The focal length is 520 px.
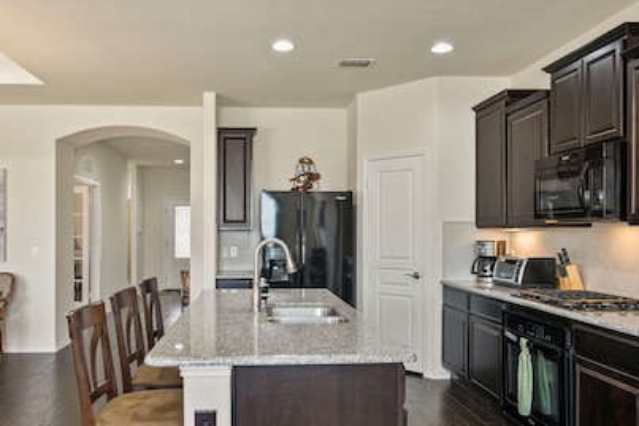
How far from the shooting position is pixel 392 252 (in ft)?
16.4

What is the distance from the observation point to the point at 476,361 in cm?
400

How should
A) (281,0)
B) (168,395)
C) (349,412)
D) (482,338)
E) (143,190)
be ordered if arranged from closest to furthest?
(349,412) < (168,395) < (281,0) < (482,338) < (143,190)

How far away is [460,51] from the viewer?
4133 mm

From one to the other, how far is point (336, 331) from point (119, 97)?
4.10 metres

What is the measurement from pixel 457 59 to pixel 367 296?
233cm

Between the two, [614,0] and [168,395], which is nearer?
[168,395]

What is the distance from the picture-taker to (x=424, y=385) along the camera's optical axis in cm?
447

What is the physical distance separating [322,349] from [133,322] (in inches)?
55.3

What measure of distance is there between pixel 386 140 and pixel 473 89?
2.91 ft

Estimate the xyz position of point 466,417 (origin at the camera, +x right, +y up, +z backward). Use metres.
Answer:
(1.04, -1.46, -3.72)

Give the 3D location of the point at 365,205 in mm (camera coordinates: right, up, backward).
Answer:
(445, 73, -5180)

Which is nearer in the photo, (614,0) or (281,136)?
(614,0)

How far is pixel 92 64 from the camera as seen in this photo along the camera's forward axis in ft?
13.6

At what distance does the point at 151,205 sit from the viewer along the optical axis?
36.2ft

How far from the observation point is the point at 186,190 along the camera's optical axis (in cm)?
1119

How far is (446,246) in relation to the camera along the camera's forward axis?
475cm

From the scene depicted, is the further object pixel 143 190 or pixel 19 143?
pixel 143 190

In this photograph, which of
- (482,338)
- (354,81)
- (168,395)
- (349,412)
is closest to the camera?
(349,412)

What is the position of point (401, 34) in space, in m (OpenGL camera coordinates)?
(0.57, 1.25, -3.73)

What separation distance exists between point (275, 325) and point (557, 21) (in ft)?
9.22

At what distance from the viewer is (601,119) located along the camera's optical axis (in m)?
3.07

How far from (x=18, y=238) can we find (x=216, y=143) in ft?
7.98
